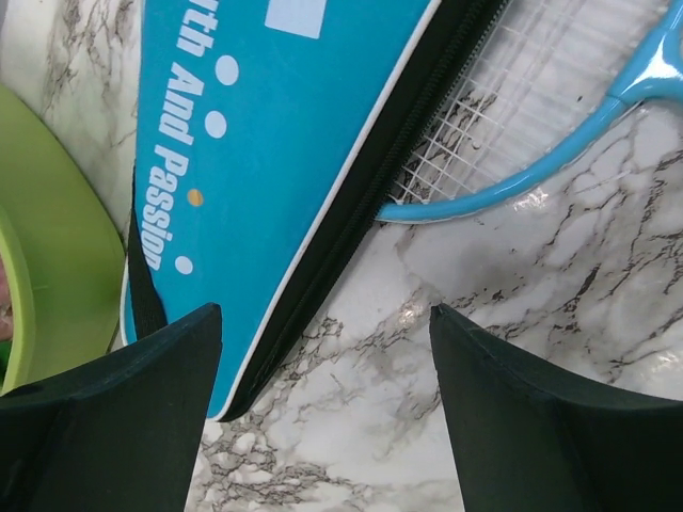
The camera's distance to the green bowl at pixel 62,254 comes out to 24 cm.
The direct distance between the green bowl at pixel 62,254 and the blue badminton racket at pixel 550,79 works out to 26 cm.
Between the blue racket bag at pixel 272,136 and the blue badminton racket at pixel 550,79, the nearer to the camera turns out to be the blue badminton racket.
